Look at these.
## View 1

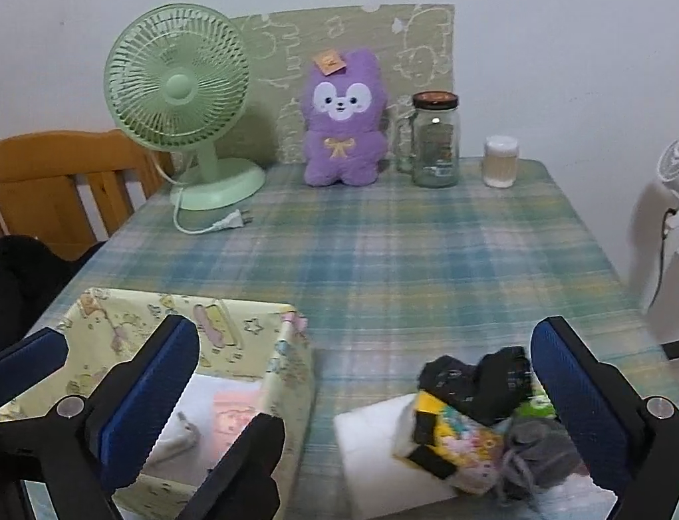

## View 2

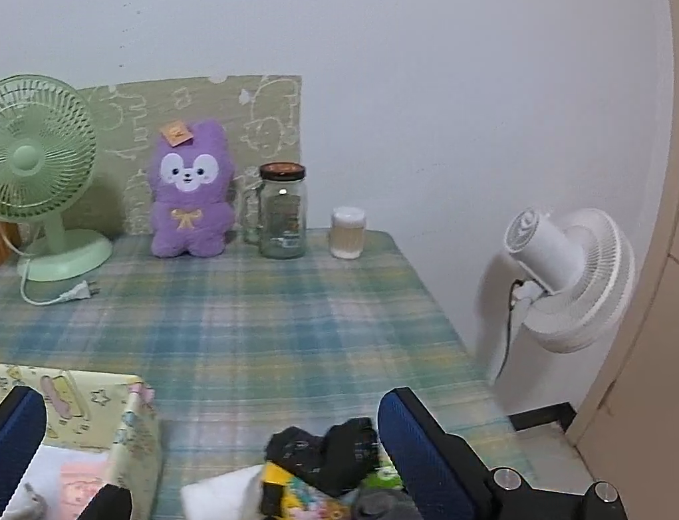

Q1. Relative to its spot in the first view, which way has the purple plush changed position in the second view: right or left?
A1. left

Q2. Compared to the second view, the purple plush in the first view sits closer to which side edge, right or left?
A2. right

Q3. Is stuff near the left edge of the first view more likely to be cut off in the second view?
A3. yes

